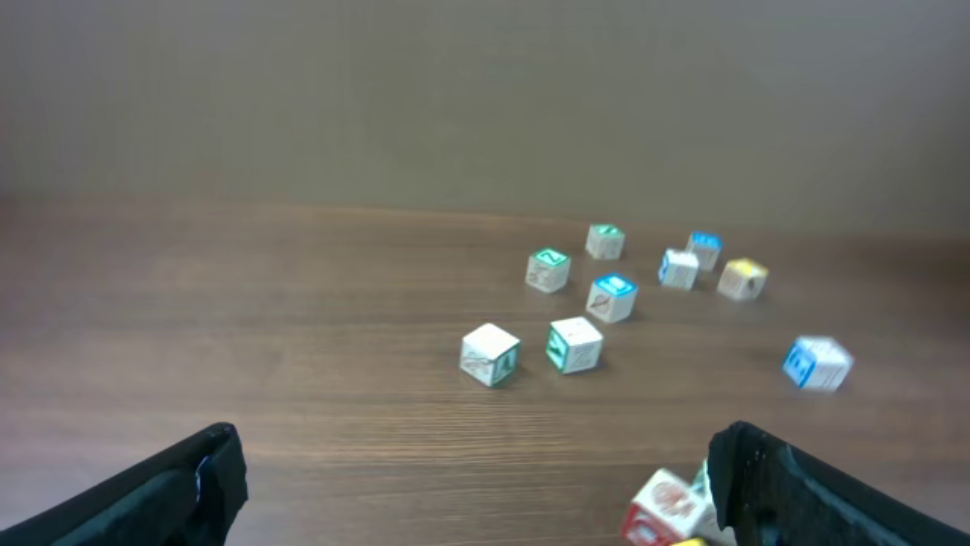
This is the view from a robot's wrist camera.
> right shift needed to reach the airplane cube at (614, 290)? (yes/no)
yes
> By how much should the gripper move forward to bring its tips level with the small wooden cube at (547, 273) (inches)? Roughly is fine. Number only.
14
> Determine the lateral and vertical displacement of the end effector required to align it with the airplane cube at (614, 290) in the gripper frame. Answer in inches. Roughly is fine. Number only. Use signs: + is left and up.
(-4, -5)
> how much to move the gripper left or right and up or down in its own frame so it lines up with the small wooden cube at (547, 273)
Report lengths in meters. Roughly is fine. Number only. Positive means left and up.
(-0.06, -0.13)
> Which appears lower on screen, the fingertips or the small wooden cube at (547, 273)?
the fingertips
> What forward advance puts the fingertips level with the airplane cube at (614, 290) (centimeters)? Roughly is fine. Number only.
31
